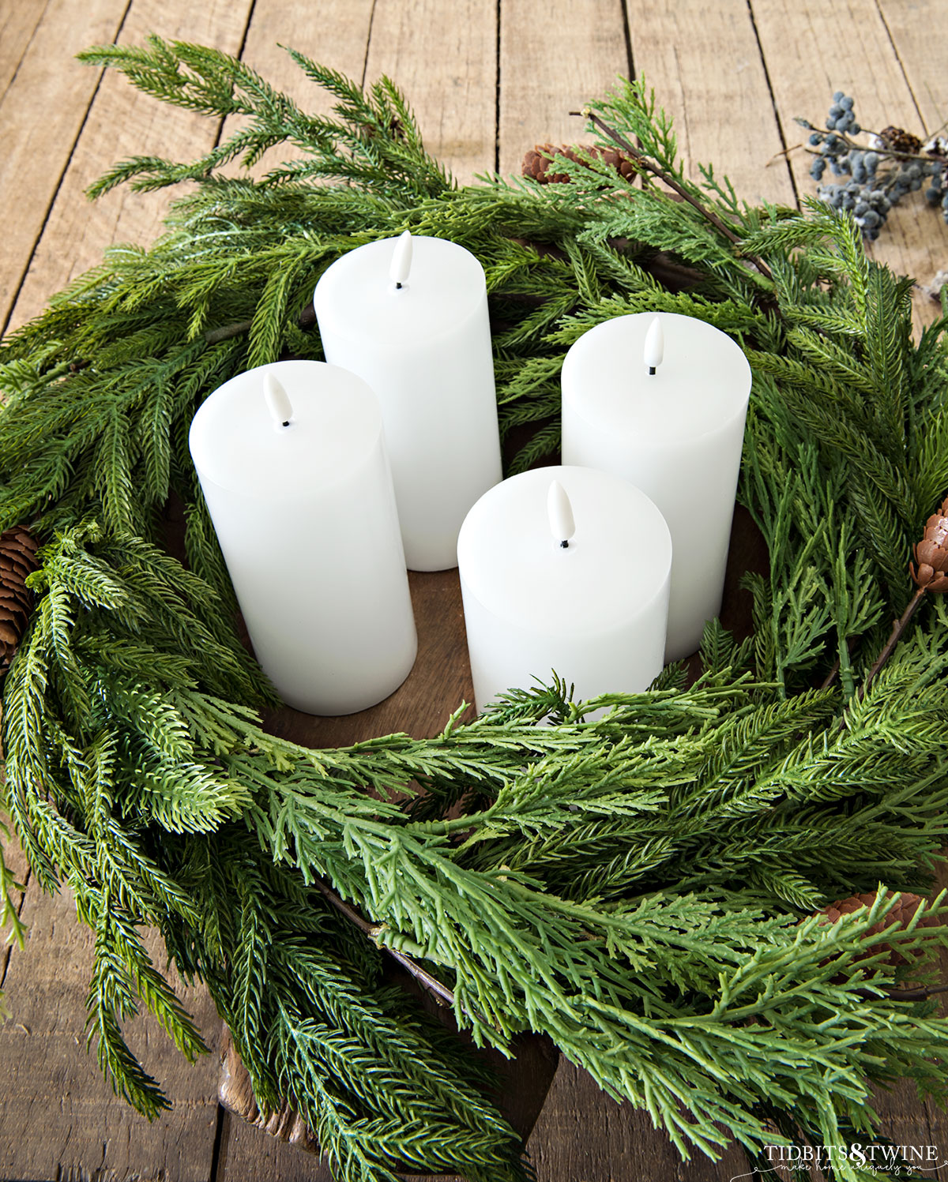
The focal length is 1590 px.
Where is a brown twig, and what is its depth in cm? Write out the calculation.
Pixel: (674, 185)
Endpoints: (581, 110), (771, 271)
Size in the image = sqrt((771 - 581)**2 + (271 - 110)**2) = 249 px
Physical size ~ 10.8 cm
Depth = focal length * physical size / size in the image = 1590 * 10.8 / 249 = 69.0 cm
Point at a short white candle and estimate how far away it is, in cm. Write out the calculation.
Pixel: (310, 532)
Endpoints: (267, 366), (352, 711)
Size in the image = sqrt((352 - 267)**2 + (711 - 366)**2) = 355 px
Physical size ~ 13.4 cm
Depth = focal length * physical size / size in the image = 1590 * 13.4 / 355 = 60.0 cm
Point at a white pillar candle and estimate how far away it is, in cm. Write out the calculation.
Pixel: (667, 440)
Endpoints: (636, 314), (697, 646)
Size in the image = sqrt((697 - 636)**2 + (646 - 314)**2) = 338 px
Physical size ~ 12.8 cm
Depth = focal length * physical size / size in the image = 1590 * 12.8 / 338 = 60.2 cm
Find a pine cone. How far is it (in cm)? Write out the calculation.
Pixel: (885, 922)
Endpoints: (821, 908), (935, 925)
Size in the image = sqrt((935 - 821)**2 + (925 - 908)**2) = 115 px
Physical size ~ 3.8 cm
Depth = focal length * physical size / size in the image = 1590 * 3.8 / 115 = 52.5 cm
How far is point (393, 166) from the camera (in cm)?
76.0
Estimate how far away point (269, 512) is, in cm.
57.7
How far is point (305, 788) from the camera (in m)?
0.539
